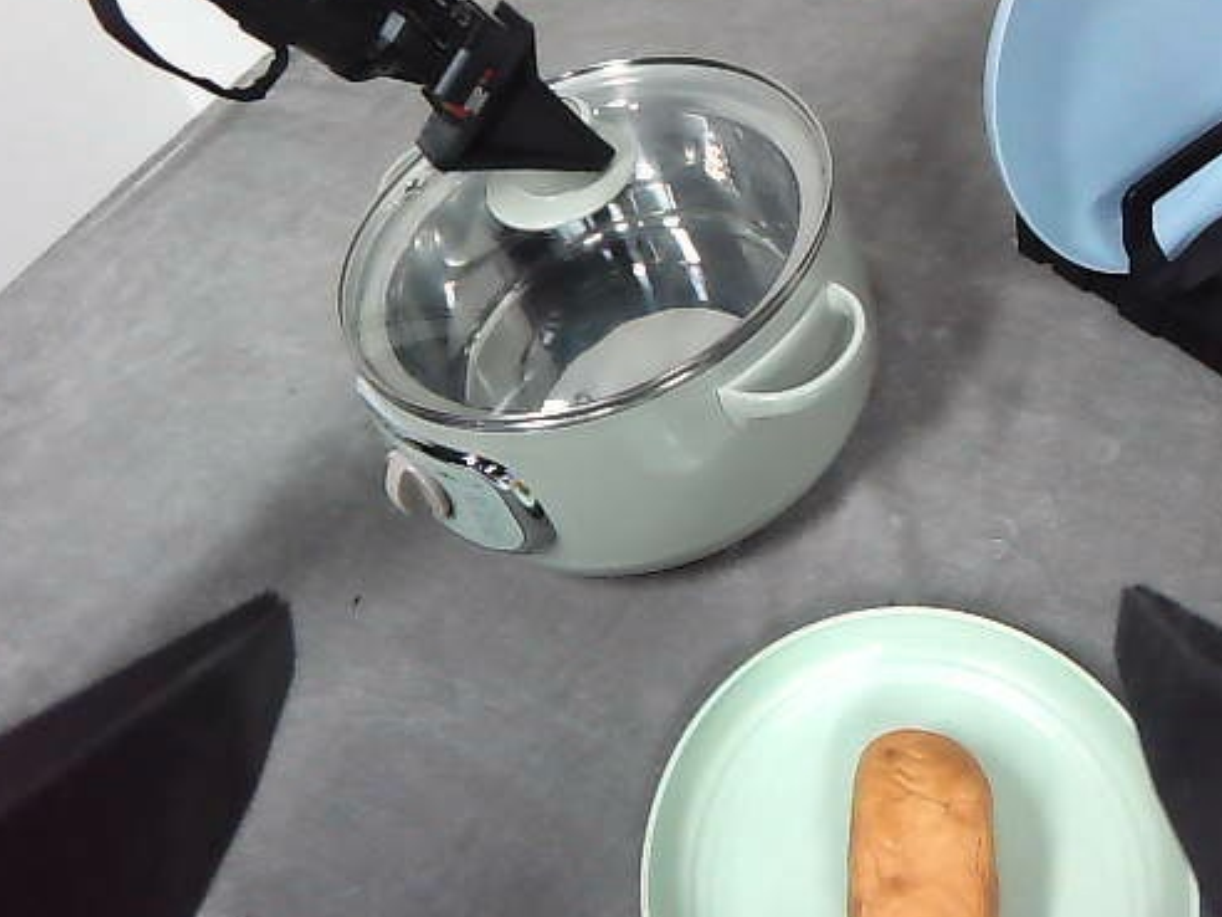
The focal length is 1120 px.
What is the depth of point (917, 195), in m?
0.676
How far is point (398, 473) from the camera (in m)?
0.500
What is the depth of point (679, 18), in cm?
87.8
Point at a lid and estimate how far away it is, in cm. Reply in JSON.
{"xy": [510, 299], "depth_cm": 59.9}
